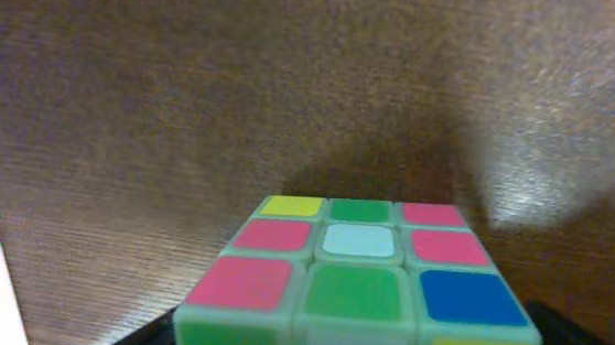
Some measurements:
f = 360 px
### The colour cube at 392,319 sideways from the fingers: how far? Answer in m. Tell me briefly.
That's 0.007 m right.

